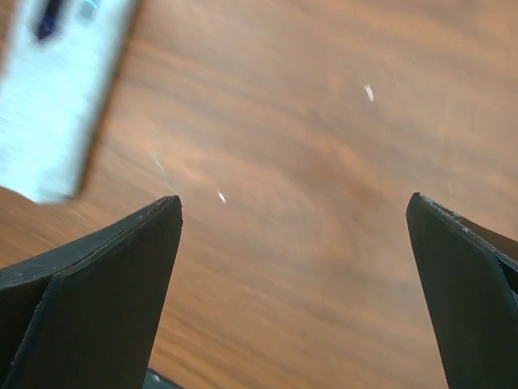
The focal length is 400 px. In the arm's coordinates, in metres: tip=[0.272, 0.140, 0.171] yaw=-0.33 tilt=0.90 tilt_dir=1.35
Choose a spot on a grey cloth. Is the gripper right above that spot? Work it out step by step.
Grey cloth: at (50, 89)
Going straight down, the gripper lands at: (324, 183)
Error right in the picture ~ -0.208 m
Error up in the picture ~ 0.073 m
Picture right, in the arm's axes = (cos(yaw), sin(yaw)) = (cos(-0.33), sin(-0.33)) = (0.946, -0.324)
Picture up, in the arm's axes = (-sin(yaw), cos(yaw)) = (0.324, 0.946)
Move = error right * picture right + error up * picture up = -0.208 * (0.946, -0.324) + 0.073 * (0.324, 0.946) = (-0.173, 0.136) m
Target = tip + move = (0.272, 0.140) + (-0.173, 0.136) = (0.099, 0.276) m
Distance to move = sqrt((-0.173)**2 + 0.136**2) = 0.220 m
Lined up (within 0.02 m)? 0.220 >= 0.02, so no
